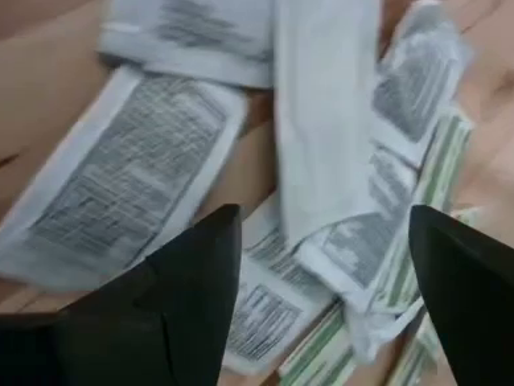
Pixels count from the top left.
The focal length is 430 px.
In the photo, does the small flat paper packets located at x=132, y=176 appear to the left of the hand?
Yes.
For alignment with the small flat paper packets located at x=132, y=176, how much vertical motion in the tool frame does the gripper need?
Up: 18mm.
